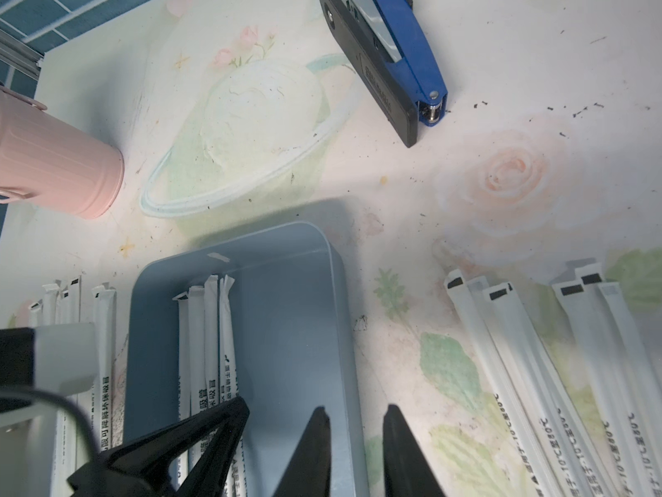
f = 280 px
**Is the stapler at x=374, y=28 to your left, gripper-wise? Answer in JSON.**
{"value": false}

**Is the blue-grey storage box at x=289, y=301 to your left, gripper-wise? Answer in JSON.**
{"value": true}

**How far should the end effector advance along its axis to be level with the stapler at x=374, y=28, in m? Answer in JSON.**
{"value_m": 0.214}

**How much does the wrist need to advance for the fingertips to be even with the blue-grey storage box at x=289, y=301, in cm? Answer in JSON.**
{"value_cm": 12.9}

